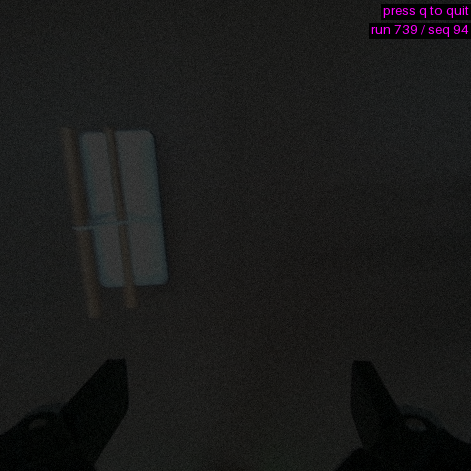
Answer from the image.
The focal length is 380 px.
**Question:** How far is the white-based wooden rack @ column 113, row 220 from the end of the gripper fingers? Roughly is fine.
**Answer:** Roughly 0.40m.

